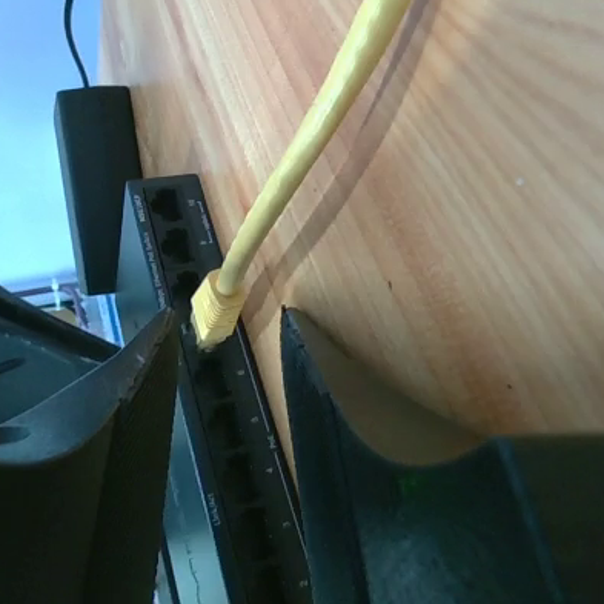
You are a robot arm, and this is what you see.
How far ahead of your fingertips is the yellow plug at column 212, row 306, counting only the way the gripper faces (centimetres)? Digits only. 0.7
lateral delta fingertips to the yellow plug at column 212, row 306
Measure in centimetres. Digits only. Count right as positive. -0.5
